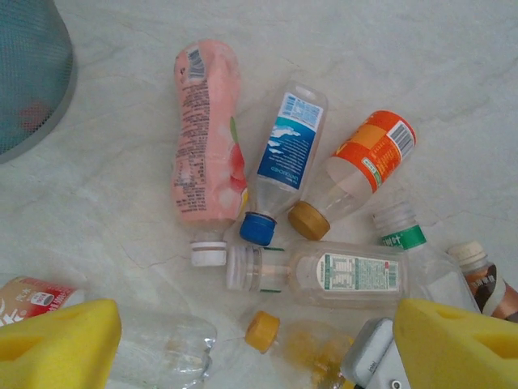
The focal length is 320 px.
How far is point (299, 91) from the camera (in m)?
0.31
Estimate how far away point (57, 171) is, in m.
0.30
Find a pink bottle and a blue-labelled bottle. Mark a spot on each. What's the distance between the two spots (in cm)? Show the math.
Pink bottle: at (209, 181), depth ~ 26.0 cm
Blue-labelled bottle: at (276, 186), depth ~ 28.6 cm
Offset across the image ~ 5.7 cm
Depth offset = 28.6 - 26.0 = 2.6 cm
Total distance = sqrt(offset across the image**2 + depth offset**2) = sqrt(5.7**2 + 2.6**2) = 6.3 cm
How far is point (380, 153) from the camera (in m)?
0.30
